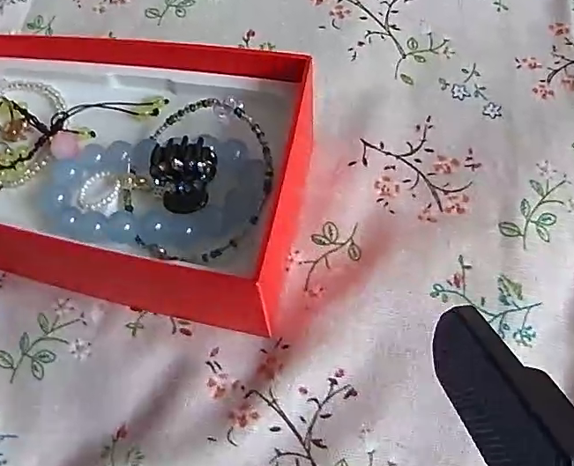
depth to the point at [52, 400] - 0.196 metres
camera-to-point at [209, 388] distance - 0.194 metres
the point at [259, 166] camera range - 0.187 metres
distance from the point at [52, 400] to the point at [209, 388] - 0.064 metres
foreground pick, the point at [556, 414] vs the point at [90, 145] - the point at [556, 414]
